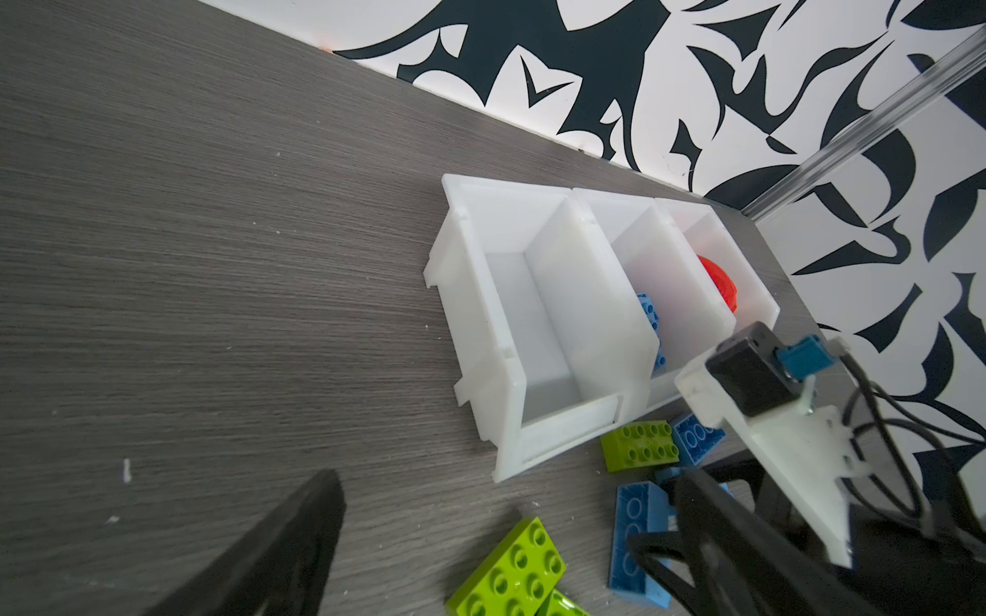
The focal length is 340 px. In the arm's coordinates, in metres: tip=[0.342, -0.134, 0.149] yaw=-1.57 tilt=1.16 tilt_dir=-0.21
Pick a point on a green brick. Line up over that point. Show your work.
Green brick: pixel (518, 574)
Going straight down, the gripper lands at: (393, 534)
Gap right in the image: about 0.067 m
Gap up in the image: about -0.017 m
Image right, in the arm's axes = (cos(yaw), sin(yaw)) = (cos(-1.57), sin(-1.57)) = (0.001, -1.000)
Image up, in the arm's axes = (-sin(yaw), cos(yaw)) = (1.000, 0.001)
Move = gap right * image right + gap up * image up = 0.067 * (0.001, -1.000) + (-0.017) * (1.000, 0.001) = (-0.017, -0.067) m
Target = tip + move = (0.342, -0.134) + (-0.017, -0.067) = (0.325, -0.201) m
Length of the move = sqrt((-0.017)^2 + (-0.067)^2) = 0.069 m
Lined up before the move (within 0.02 m)? 0.069 >= 0.02, so no
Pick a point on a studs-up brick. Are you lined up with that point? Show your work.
Studs-up brick: pixel (696, 439)
Going straight down, the gripper lands at: (393, 534)
Gap right in the image: about 0.244 m
Gap up in the image: about 0.070 m
Image right, in the arm's axes = (cos(yaw), sin(yaw)) = (cos(-1.57), sin(-1.57)) = (0.001, -1.000)
Image up, in the arm's axes = (-sin(yaw), cos(yaw)) = (1.000, 0.001)
Move = gap right * image right + gap up * image up = 0.244 * (0.001, -1.000) + 0.070 * (1.000, 0.001) = (0.070, -0.244) m
Target = tip + move = (0.342, -0.134) + (0.070, -0.244) = (0.412, -0.378) m
Length of the move = sqrt(0.070^2 + (-0.244)^2) = 0.254 m
Lined up (within 0.02 m)? 0.254 >= 0.02, so no
